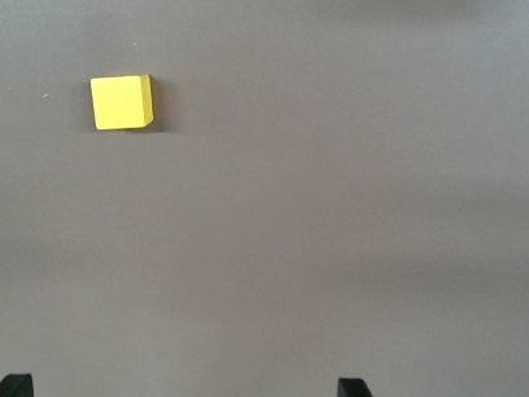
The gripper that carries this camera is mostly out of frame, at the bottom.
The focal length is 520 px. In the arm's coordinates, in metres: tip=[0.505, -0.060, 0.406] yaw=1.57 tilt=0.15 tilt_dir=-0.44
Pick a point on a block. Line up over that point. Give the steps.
Block: pixel (121, 100)
Going straight down, the gripper lands at: (234, 163)
Offset right in the picture ~ -0.108 m
Offset up in the picture ~ 0.071 m
Picture right, in the arm's axes = (cos(yaw), sin(yaw)) = (cos(1.57), sin(1.57)) = (0.001, 1.000)
Picture up, in the arm's axes = (-sin(yaw), cos(yaw)) = (-1.000, 0.001)
Move = offset right * picture right + offset up * picture up = -0.108 * (0.001, 1.000) + 0.071 * (-1.000, 0.001) = (-0.071, -0.108) m
Target = tip + move = (0.505, -0.060) + (-0.071, -0.108) = (0.434, -0.168) m
Distance to move = sqrt((-0.071)**2 + (-0.108)**2) = 0.129 m
Lined up to begin with (within 0.02 m)? 0.129 >= 0.02, so no
